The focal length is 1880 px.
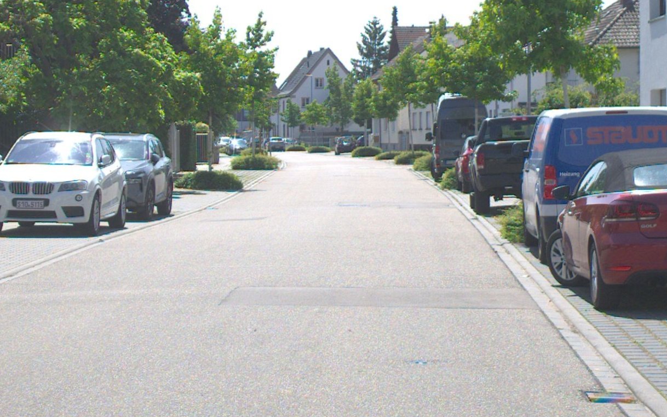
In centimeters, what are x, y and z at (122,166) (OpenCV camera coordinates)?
(-355, -71, 3158)

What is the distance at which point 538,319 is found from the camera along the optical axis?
54.4 feet

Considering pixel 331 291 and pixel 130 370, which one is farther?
pixel 331 291

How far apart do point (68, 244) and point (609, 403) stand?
17.1m

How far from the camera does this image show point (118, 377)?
1261 cm

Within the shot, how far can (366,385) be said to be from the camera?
39.8ft

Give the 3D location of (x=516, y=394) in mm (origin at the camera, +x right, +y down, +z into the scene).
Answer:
(1152, 1166, 11873)

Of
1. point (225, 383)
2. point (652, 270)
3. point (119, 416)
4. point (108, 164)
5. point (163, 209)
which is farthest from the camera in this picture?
point (163, 209)

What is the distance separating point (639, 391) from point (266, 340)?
11.8 feet

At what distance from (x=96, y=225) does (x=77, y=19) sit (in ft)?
64.7

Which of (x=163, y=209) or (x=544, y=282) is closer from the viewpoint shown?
(x=544, y=282)

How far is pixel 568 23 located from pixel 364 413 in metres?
18.5

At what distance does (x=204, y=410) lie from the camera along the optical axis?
1111 centimetres

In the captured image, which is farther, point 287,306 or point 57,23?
point 57,23

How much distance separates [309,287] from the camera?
1938cm

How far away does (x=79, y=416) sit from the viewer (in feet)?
35.5

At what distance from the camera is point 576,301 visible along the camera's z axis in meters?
18.1

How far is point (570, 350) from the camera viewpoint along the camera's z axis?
14232 millimetres

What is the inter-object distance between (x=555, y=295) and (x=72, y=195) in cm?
1243

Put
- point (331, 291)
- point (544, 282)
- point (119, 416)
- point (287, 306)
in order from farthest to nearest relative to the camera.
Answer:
point (544, 282)
point (331, 291)
point (287, 306)
point (119, 416)

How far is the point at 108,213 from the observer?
29970 millimetres

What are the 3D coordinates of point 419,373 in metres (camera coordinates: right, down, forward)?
(0.59, 1.12, 12.90)

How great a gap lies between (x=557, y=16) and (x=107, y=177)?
7794mm
